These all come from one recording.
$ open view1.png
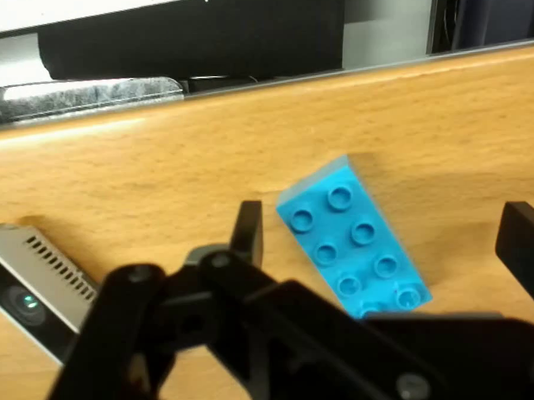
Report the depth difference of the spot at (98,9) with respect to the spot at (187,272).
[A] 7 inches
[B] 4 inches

[A] 7 inches

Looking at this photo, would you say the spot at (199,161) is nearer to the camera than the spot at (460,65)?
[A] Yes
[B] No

[B] No

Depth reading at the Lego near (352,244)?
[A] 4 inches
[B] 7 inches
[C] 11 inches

[B] 7 inches

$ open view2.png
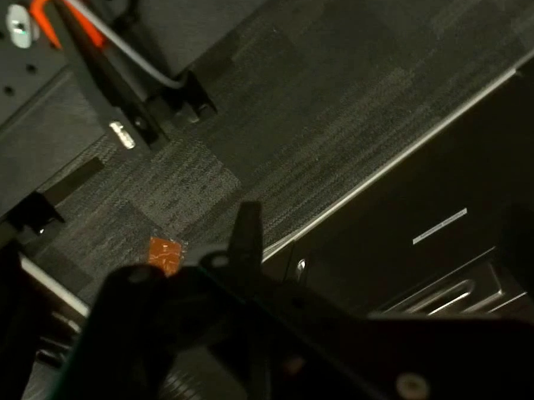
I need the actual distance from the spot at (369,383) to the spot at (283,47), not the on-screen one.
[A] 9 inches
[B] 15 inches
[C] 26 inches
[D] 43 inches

[D] 43 inches

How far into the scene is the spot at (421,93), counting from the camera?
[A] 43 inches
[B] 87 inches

[A] 43 inches

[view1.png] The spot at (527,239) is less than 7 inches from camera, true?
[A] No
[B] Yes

[B] Yes

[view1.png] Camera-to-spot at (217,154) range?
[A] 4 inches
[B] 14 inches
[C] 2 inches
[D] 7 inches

[D] 7 inches

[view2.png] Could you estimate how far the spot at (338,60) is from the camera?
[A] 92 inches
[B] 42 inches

[B] 42 inches

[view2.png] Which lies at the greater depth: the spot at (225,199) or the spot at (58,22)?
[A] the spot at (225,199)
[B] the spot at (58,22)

[A] the spot at (225,199)

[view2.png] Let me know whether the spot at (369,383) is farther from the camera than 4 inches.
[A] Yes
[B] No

[B] No

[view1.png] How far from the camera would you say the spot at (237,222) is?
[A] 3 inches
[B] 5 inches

[B] 5 inches

